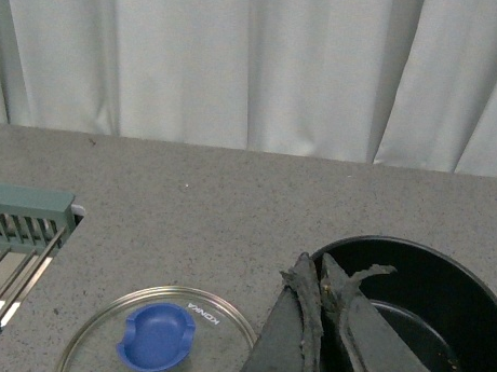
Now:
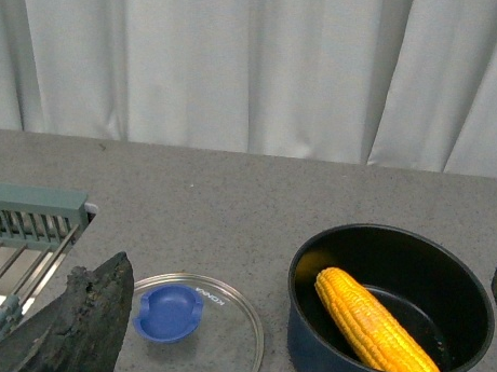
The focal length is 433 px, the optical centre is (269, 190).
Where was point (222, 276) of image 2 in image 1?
[217, 289]
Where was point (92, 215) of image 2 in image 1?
[79, 217]
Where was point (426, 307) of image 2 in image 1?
[439, 327]
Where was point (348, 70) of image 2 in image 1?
[355, 63]
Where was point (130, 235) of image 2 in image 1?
[118, 241]
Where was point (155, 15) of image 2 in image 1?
[147, 2]
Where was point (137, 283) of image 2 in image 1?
[124, 297]
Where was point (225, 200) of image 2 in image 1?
[222, 202]
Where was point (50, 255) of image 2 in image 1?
[35, 258]
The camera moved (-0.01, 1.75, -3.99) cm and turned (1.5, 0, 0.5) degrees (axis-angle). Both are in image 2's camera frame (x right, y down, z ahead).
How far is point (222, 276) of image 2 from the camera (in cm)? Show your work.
Same point in image 1: (217, 289)
Lens distortion: small
With the camera's turn undone = (217, 289) rotated by (-1.5, 0, -0.5) degrees = (218, 301)
Shift in y = 301 − 276 = 25 px
Pixels from centre = 301 − 190 = 111 px
Depth = (focal length × move down − pixels from centre × move ahead) / shift = (433 × 1.75 − 111 × (-3.99)) / 25 = (757.75 − (-442.89)) / 25 = 1200.64 / 25 = 48.0 cm
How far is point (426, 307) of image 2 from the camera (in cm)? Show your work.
Same point in image 1: (439, 327)
Lens distortion: small
With the camera's turn undone = (439, 327) rotated by (-1.5, 0, -0.5) degrees = (442, 338)
Shift in y = 338 − 307 = 31 px
Pixels from centre = 338 − 190 = 148 px
Depth = (focal length × move down − pixels from centre × move ahead) / shift = (433 × 1.75 − 148 × (-3.99)) / 31 = (757.75 − (-590.52)) / 31 = 1348.27 / 31 = 43.5 cm
